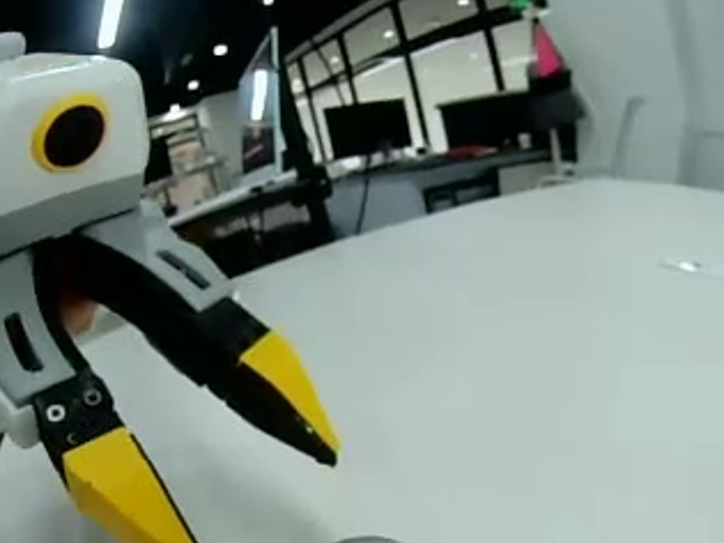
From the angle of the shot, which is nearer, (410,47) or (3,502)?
(3,502)

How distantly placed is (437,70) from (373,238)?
3410mm

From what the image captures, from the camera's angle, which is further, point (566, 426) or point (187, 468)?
point (187, 468)

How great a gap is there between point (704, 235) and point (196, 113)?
4772mm

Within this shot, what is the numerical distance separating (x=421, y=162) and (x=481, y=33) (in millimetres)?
1699

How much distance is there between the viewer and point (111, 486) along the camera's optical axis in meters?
0.104

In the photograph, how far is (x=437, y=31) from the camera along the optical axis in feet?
11.576

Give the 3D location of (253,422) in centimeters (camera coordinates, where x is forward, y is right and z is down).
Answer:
(16.6, -3.9, 5.3)

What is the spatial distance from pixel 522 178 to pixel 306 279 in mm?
1978

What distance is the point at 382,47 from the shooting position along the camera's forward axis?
3.983m

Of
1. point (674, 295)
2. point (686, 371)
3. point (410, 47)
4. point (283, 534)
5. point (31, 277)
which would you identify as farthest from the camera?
point (410, 47)

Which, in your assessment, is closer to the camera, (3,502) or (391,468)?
(391,468)

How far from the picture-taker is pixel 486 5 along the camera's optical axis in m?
3.116

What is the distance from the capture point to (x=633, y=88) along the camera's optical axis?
186.0cm

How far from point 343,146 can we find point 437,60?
1.652 metres

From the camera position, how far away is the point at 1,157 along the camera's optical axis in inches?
4.49

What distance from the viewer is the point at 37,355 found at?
0.122m

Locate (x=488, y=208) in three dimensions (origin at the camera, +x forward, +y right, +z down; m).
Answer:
(0.800, 0.209, -0.113)

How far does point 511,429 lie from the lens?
20.4 cm

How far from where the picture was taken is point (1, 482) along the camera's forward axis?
0.245 m

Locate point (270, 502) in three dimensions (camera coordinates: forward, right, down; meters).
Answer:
(0.186, -0.040, 0.096)

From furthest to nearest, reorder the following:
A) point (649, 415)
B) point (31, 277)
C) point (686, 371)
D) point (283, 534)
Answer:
point (686, 371) → point (649, 415) → point (283, 534) → point (31, 277)

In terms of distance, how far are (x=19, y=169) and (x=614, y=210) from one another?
71.6 centimetres
